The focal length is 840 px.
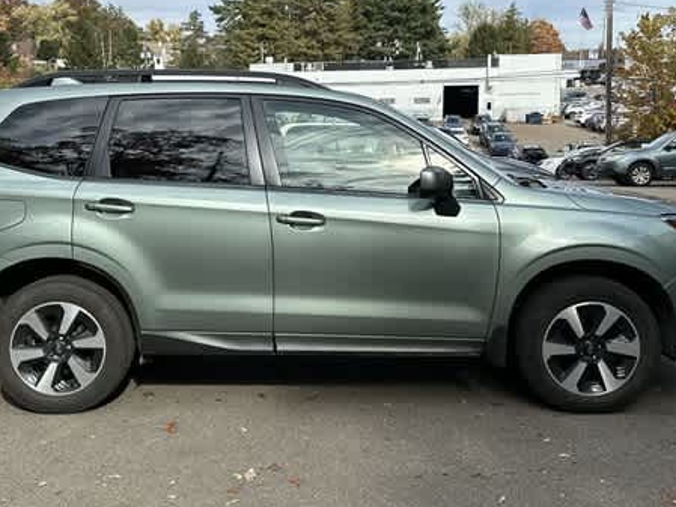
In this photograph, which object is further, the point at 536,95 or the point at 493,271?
the point at 536,95

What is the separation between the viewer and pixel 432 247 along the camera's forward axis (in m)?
4.51

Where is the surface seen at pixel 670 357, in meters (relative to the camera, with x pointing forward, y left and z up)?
(4.83, -1.86, -0.58)

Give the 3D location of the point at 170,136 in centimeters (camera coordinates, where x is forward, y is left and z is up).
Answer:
(465, 94, 66)

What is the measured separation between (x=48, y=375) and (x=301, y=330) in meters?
1.42

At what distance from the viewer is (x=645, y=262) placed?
4597mm

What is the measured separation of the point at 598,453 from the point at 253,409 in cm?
183

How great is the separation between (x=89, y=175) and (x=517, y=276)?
7.85 ft

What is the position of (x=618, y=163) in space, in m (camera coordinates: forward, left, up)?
(25.07, -8.24, 2.67)

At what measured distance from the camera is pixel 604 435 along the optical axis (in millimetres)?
4437

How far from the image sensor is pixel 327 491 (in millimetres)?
3734

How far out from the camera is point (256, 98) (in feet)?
15.2

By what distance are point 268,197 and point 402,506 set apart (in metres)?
1.75

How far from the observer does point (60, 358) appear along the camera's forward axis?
4592 millimetres

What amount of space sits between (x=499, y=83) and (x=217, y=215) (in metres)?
78.2

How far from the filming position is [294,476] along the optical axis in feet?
12.8

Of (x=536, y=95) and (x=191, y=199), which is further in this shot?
(x=536, y=95)

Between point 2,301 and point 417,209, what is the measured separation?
240cm

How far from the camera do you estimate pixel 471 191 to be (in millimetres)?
4615

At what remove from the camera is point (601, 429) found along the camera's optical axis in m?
4.52
